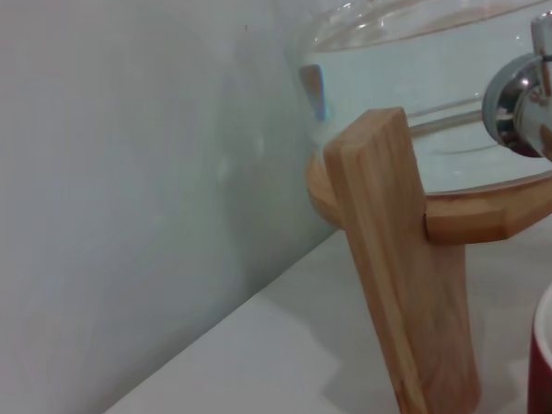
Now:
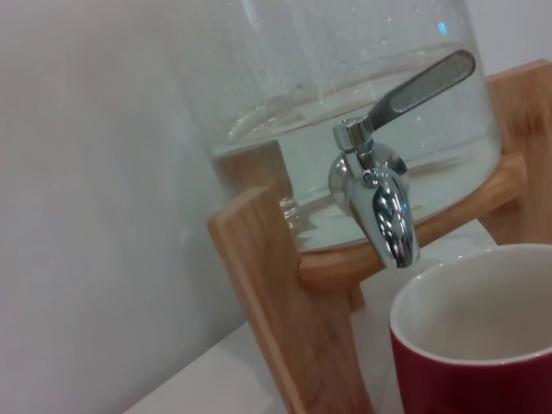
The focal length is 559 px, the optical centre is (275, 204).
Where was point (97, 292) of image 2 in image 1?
[128, 231]
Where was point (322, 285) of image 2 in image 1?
[457, 239]
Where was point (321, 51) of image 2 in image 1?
out of view
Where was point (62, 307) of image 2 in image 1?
[88, 248]
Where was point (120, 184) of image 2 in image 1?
[157, 103]
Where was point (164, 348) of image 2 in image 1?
[199, 296]
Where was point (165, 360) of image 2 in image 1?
[200, 309]
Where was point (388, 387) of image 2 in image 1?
[485, 356]
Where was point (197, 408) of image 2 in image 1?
[246, 368]
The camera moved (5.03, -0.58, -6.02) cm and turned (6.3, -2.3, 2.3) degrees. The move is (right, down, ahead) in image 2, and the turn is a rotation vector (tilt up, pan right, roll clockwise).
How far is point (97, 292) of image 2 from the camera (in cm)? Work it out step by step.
In image 1: (128, 231)
Lens distortion: small
Corrected for the turn = (128, 231) rotated by (-6.3, 2.3, -2.3) degrees = (153, 298)
Shift in x = 153 - 97 = 56 px
Pixels from centre = 153 - 275 = -122 px
Depth = (focal length * move right - pixels from centre * move ahead) / shift = (559 * 5.03 - (-122) * (-6.02)) / 56 = (2811.77 - 734.44) / 56 = 2077.33 / 56 = 37.1 cm
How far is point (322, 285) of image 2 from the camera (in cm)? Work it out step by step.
In image 1: (457, 239)
Lens distortion: small
Corrected for the turn = (457, 239) rotated by (-6.3, 2.3, -2.3) degrees = (487, 294)
Shift in x = 487 - 322 = 165 px
Pixels from centre = 487 - 275 = 212 px
Depth = (focal length * move right - pixels from centre * move ahead) / shift = (559 * 5.03 - 212 * (-6.02)) / 165 = (2811.77 - (-1276.24)) / 165 = 4088.01 / 165 = 24.8 cm
